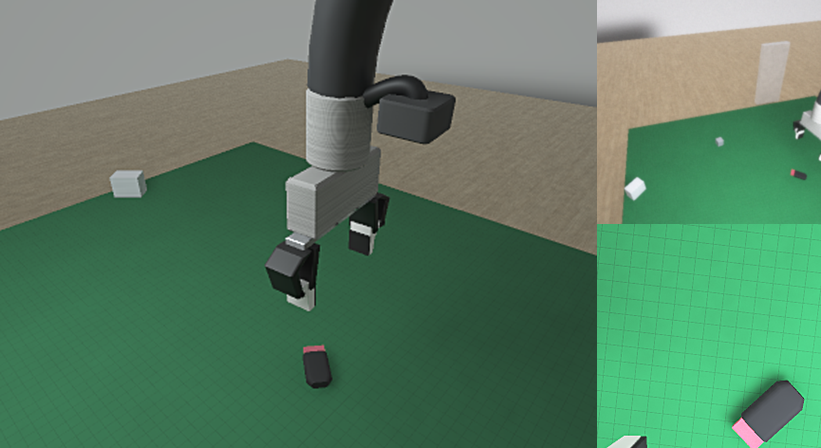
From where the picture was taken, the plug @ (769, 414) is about 259 millimeters away.
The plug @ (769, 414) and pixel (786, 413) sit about 12 millimeters from each other.
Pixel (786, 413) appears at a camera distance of 257 millimeters.
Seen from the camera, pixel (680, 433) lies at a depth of 281 millimeters.
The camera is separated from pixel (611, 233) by 277 millimeters.
